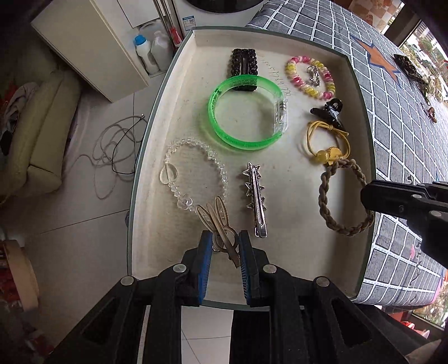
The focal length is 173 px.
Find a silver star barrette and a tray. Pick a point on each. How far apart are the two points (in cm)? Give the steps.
Silver star barrette: at (255, 196), depth ≈ 14.6 cm
Tray: at (157, 157), depth ≈ 15.5 cm
Gap across the image ≈ 9.8 cm
Depth gap = 15.5 − 14.6 = 0.9 cm
Total distance = √(gap across the image² + depth gap²) = √(9.8² + 0.9²) = 9.8 cm
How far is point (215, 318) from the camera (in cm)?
68.7
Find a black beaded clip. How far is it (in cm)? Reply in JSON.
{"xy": [243, 63], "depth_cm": 16.1}
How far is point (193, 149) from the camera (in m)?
0.16
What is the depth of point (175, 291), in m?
0.07
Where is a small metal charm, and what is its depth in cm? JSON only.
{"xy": [313, 74], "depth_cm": 16.3}
